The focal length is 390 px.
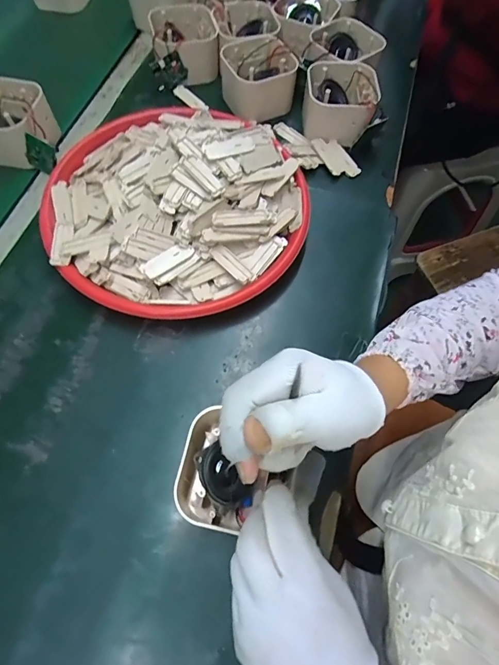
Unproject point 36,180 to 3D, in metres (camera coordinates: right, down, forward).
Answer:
(-0.267, -0.191, 0.484)

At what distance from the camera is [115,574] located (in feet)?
1.03

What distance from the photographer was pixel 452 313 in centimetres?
32.7

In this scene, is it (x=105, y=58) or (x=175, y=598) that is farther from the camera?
(x=105, y=58)

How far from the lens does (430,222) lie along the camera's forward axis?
1.21m

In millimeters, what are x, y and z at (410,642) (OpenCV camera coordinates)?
(91, 175, 219)

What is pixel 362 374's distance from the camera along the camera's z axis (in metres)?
0.26

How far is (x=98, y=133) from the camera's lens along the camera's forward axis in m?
0.47

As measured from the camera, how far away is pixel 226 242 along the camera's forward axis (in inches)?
16.49

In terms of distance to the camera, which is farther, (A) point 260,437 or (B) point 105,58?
(B) point 105,58

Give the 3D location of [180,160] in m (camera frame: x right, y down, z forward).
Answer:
(-0.075, -0.188, 0.424)

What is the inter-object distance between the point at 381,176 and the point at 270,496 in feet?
1.37

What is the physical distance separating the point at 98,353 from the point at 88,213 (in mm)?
155

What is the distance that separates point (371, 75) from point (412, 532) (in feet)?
1.71

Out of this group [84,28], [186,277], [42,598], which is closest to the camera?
[42,598]

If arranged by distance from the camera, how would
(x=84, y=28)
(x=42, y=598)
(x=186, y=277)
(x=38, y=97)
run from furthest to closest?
(x=84, y=28), (x=38, y=97), (x=186, y=277), (x=42, y=598)

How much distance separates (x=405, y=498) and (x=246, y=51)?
59.2cm

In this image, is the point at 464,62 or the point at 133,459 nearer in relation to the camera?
the point at 133,459

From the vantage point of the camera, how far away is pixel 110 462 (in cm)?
34.9

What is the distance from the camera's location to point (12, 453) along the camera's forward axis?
0.35 metres

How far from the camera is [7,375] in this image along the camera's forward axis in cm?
37.5

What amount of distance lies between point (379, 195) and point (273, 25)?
307 millimetres

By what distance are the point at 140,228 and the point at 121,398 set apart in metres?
0.18
